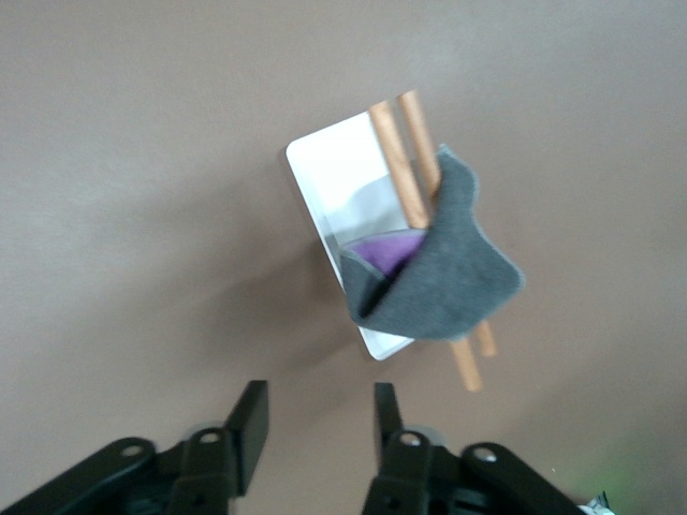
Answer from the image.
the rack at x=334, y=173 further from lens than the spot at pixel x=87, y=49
yes
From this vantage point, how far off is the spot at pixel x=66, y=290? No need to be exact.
about 34 centimetres
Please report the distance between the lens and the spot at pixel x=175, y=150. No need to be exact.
about 36 centimetres
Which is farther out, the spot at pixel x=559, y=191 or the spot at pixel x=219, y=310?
the spot at pixel x=559, y=191
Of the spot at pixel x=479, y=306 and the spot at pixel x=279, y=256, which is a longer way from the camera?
the spot at pixel x=279, y=256
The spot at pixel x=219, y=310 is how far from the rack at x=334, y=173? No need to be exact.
about 17 centimetres
